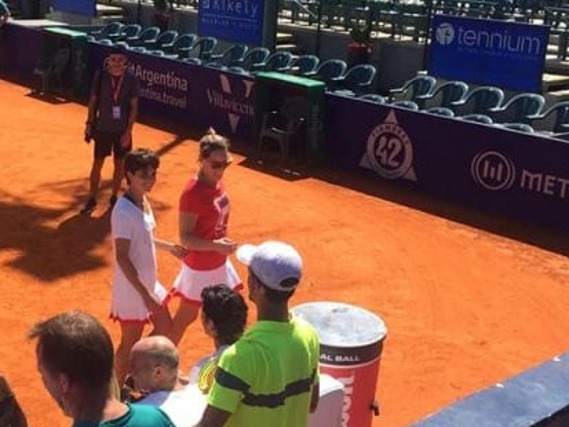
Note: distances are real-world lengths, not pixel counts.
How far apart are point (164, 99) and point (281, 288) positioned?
13359mm

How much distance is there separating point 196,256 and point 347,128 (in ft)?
26.0

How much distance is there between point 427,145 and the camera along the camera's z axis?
12744mm

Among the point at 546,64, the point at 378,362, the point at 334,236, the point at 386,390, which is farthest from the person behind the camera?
the point at 546,64

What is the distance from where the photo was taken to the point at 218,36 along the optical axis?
1940 centimetres

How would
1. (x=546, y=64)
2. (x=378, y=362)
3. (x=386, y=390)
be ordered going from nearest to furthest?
1. (x=378, y=362)
2. (x=386, y=390)
3. (x=546, y=64)

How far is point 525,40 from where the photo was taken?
14629 mm

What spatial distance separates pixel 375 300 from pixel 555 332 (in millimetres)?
1687

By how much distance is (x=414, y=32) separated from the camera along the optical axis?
60.7 ft

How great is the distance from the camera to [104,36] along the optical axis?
64.6 ft

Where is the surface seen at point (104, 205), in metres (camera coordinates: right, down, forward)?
(-2.32, -0.10, 11.29)

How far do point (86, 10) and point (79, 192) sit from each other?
12.3 metres

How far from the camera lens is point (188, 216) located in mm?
6175

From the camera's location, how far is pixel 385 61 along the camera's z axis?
1878 centimetres

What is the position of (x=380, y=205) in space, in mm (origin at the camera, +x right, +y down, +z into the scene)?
(1295, -103, 12269)

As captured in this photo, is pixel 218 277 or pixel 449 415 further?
pixel 218 277

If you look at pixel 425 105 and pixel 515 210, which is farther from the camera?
pixel 425 105

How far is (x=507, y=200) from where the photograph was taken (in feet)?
39.1

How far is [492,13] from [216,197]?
13304mm

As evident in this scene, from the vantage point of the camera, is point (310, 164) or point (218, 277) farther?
point (310, 164)

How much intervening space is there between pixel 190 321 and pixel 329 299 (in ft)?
8.97

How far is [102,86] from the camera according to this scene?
1018 cm

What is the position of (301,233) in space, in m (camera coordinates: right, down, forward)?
(0.19, 0.24, 10.85)
